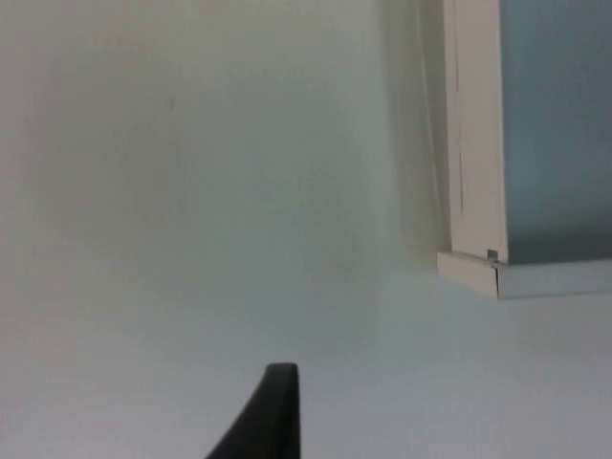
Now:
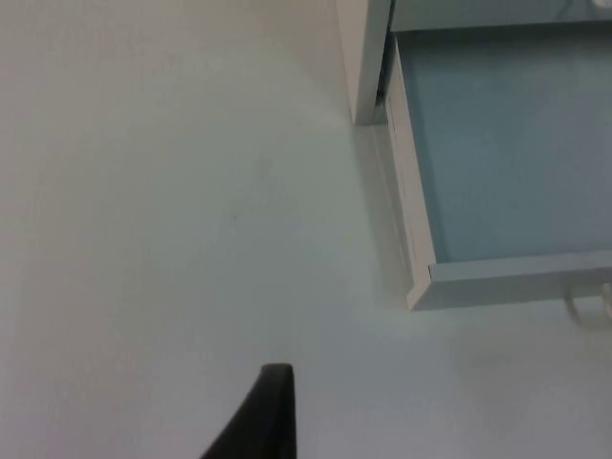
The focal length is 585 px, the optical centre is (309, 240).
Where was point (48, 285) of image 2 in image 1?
out of view
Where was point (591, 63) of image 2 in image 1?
out of view
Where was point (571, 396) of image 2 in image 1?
out of view
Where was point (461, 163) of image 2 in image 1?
[544, 37]
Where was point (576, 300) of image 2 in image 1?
out of view
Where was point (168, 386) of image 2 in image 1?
[90, 384]
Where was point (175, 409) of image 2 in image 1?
[101, 416]
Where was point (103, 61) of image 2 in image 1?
out of view
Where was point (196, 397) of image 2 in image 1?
[130, 399]
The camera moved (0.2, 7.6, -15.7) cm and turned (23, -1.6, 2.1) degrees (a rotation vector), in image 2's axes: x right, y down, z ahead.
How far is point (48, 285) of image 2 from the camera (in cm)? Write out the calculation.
In image 1: out of view, so can't triangulate
Estimated depth ≈ 41.5 cm
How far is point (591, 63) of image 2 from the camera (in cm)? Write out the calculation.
In image 1: out of view, so can't triangulate
Estimated depth ≈ 49.1 cm
